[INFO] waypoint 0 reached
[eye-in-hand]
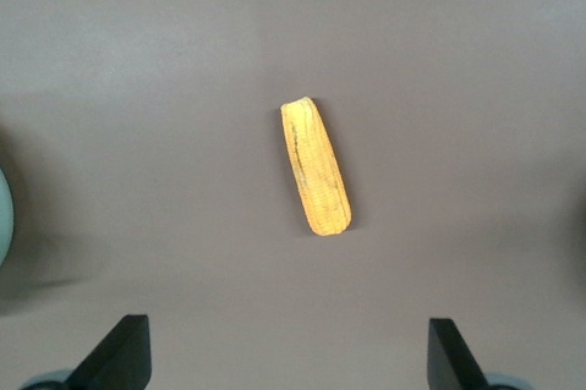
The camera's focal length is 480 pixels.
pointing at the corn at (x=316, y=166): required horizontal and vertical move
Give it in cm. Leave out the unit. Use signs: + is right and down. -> [0.5, -0.9]
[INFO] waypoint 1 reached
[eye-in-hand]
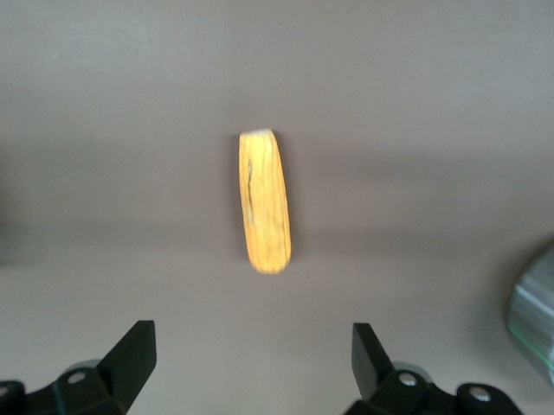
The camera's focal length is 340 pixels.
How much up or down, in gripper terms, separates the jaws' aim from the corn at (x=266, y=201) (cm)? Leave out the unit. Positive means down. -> -4.5
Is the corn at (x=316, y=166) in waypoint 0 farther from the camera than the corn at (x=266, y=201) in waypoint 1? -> Yes
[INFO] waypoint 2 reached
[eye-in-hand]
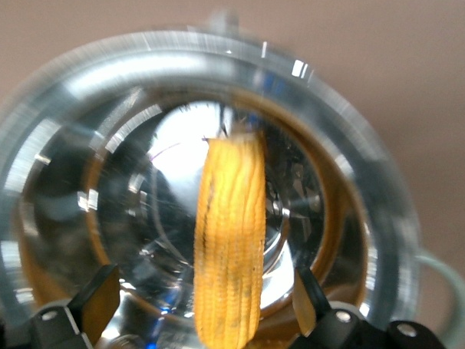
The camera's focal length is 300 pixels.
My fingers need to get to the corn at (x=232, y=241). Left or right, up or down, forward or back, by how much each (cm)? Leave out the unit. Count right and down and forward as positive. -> [1.3, -1.2, 1.6]
